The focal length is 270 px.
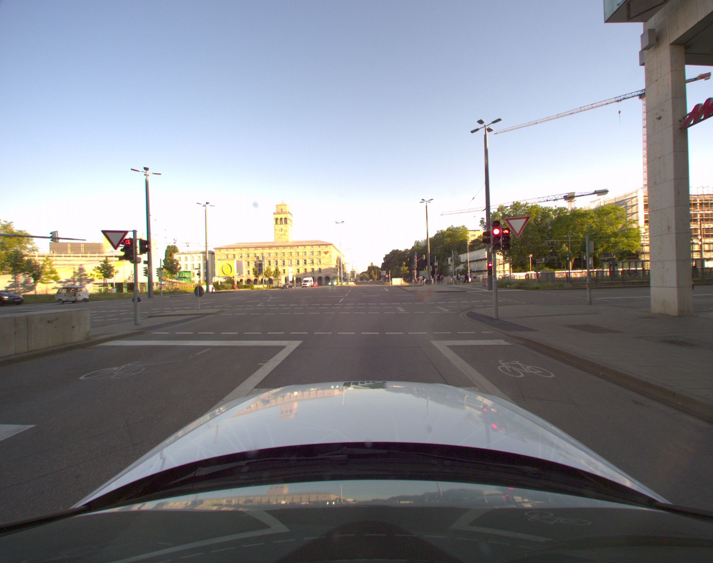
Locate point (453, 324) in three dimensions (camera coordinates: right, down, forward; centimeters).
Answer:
(313, 149, 908)

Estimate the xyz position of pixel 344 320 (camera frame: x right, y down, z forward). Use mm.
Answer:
(-645, 1520, 10022)

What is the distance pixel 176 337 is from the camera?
7322 mm

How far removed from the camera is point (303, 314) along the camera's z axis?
12142 mm

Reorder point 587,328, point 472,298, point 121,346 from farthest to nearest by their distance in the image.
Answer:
point 472,298
point 587,328
point 121,346

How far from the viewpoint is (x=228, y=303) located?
64.1 feet

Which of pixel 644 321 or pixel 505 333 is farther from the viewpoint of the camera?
pixel 644 321

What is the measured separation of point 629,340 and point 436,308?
7847 millimetres

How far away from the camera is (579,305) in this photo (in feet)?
42.1

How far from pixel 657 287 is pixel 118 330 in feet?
61.6

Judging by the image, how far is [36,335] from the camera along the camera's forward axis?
18.6 ft

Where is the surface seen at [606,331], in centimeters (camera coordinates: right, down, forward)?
(660, 139, 719)

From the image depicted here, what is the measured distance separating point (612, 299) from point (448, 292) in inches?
407

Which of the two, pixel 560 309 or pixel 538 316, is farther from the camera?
pixel 560 309

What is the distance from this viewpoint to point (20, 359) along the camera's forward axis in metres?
5.12

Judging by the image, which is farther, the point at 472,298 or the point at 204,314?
the point at 472,298

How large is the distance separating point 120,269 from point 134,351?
240 ft

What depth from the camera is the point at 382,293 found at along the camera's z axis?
2518 cm

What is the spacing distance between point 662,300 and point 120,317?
77.1 feet

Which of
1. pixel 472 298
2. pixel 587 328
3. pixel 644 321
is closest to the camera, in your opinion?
pixel 587 328

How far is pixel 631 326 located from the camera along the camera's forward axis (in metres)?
7.60

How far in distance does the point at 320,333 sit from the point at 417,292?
17744 millimetres

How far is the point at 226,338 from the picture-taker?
7169 millimetres
